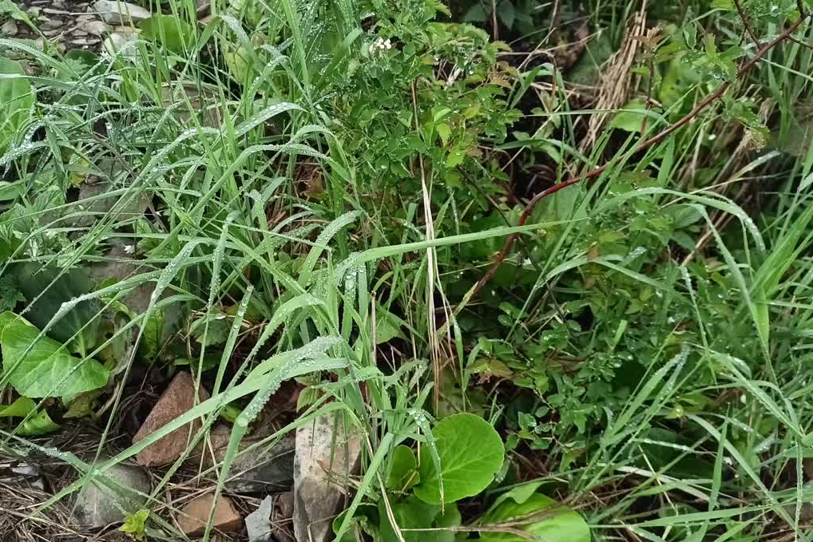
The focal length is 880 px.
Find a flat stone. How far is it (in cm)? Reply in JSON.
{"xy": [322, 477], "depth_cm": 97.6}
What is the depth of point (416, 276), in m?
0.997
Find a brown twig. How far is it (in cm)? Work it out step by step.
Location: (638, 148)
Edge pixels: (464, 301), (804, 18)
Size in pixels = √((804 - 464)² + (301 - 18)²) = 442 px
Actual size ≈ 49.3 cm
Depth = focal length × actual size / size in pixels = 880 × 49.3 / 442 = 98.2 cm
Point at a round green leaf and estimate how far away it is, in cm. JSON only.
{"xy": [43, 362], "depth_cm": 99.3}
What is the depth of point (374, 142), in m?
0.962
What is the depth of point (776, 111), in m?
1.262
